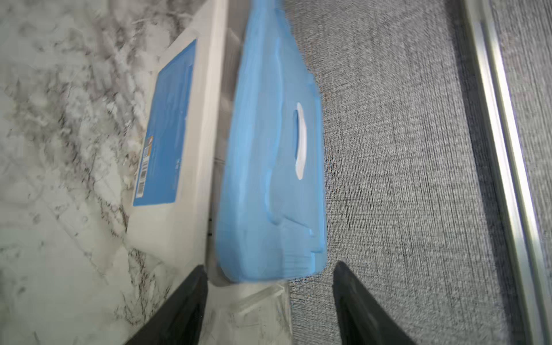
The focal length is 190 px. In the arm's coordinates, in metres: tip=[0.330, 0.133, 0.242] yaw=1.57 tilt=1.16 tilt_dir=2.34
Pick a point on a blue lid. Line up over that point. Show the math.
Blue lid: pixel (263, 164)
Spot straight below the gripper: (84, 241)
Offset right in the image ≈ 0.069 m
Offset up in the image ≈ 0.072 m
Image right, in the arm's axes = (cos(yaw), sin(yaw)) = (cos(1.57), sin(1.57)) = (0.001, 1.000)
Image up, in the arm's axes = (-sin(yaw), cos(yaw)) = (-1.000, 0.001)
Move = offset right * image right + offset up * image up = 0.069 * (0.001, 1.000) + 0.072 * (-1.000, 0.001) = (-0.072, 0.069) m
Goal = tip + move = (0.330, 0.133) + (-0.072, 0.069) = (0.258, 0.202) m
Length of the move = sqrt((-0.072)^2 + 0.069^2) = 0.100 m
Lined up to begin with (within 0.02 m)? 0.100 >= 0.02, so no
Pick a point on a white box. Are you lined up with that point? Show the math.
White box: pixel (206, 119)
Spot straight below the gripper: (84, 241)
Offset right in the image ≈ 0.021 m
Offset up in the image ≈ 0.104 m
Image right, in the arm's axes = (cos(yaw), sin(yaw)) = (cos(1.57), sin(1.57)) = (0.001, 1.000)
Image up, in the arm's axes = (-sin(yaw), cos(yaw)) = (-1.000, 0.001)
Move = offset right * image right + offset up * image up = 0.021 * (0.001, 1.000) + 0.104 * (-1.000, 0.001) = (-0.104, 0.021) m
Goal = tip + move = (0.330, 0.133) + (-0.104, 0.021) = (0.226, 0.154) m
Length of the move = sqrt((-0.104)^2 + 0.021^2) = 0.106 m
Lined up (within 0.02 m)? 0.106 >= 0.02, so no
